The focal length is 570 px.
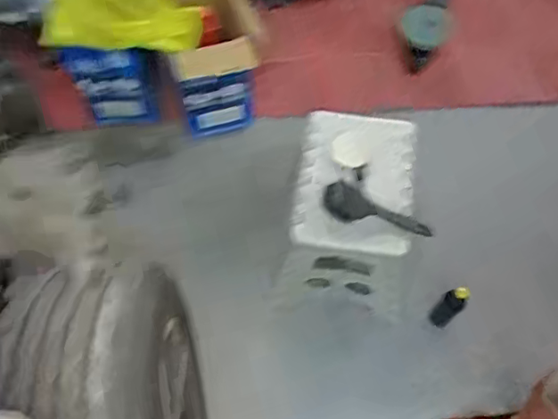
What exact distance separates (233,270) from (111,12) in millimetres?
611

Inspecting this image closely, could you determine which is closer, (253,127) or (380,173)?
(380,173)

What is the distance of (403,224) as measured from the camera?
1045mm

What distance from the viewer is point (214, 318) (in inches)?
50.80

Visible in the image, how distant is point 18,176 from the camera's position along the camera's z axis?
50.5 cm

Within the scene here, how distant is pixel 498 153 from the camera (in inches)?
56.41

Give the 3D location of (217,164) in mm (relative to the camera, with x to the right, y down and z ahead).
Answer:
(-170, -126, 1581)

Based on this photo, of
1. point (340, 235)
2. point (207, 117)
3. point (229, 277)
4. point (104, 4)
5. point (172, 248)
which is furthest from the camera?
point (172, 248)

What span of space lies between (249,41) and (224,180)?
0.501m

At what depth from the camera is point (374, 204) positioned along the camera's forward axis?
1.049m

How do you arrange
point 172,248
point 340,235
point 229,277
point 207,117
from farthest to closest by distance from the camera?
point 172,248 > point 207,117 > point 229,277 > point 340,235

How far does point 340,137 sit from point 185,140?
49.9 cm

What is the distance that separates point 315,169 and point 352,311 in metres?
0.459

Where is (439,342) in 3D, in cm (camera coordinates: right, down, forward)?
(41.9, 34.9, 148.4)

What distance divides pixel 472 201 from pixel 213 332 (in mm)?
717

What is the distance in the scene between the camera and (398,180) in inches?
42.65

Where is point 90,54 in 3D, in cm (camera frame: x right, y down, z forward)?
(-41.6, -34.1, 125.0)

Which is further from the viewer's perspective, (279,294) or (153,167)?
(153,167)

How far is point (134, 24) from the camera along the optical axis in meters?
1.275

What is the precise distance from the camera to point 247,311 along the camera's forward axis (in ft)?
4.317

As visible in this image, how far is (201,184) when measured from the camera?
5.264 feet

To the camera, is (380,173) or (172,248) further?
(172,248)

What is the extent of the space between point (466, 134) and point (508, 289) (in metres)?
0.431
